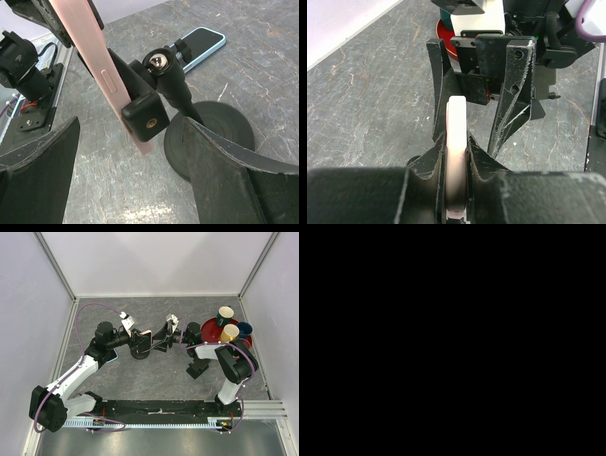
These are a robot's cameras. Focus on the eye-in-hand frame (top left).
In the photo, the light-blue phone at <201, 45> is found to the right of the gripper.
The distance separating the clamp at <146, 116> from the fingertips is 2.2 centimetres.
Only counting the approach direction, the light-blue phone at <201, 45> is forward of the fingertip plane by 25.4 centimetres.
